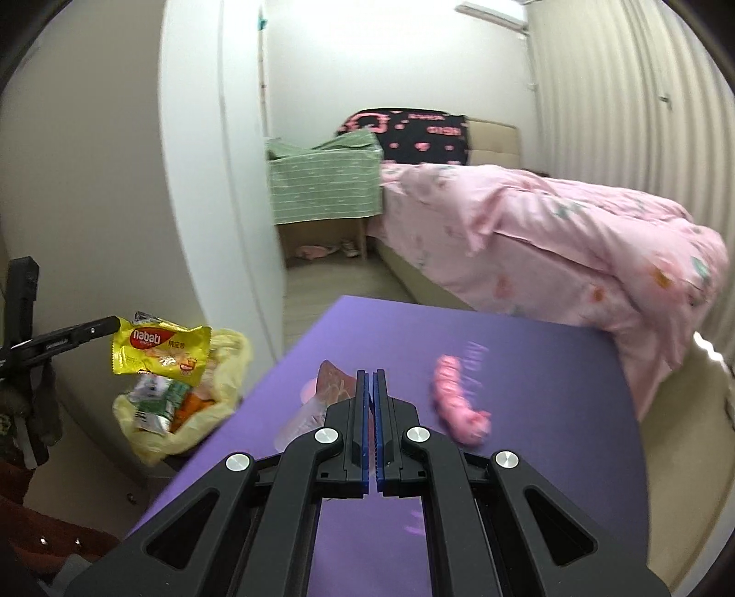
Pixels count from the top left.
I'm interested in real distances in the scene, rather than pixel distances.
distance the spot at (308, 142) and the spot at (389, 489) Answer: About 7.3 feet
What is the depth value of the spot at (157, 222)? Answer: About 1.1 feet
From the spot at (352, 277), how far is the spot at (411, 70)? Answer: About 5.8 feet
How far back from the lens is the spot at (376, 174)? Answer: About 5.3 feet
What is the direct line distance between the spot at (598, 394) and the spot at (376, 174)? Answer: About 5.4 feet
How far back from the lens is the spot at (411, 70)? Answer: About 5.5 feet
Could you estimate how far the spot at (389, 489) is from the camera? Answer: About 0.2 feet
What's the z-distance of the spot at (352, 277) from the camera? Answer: About 6.0 feet
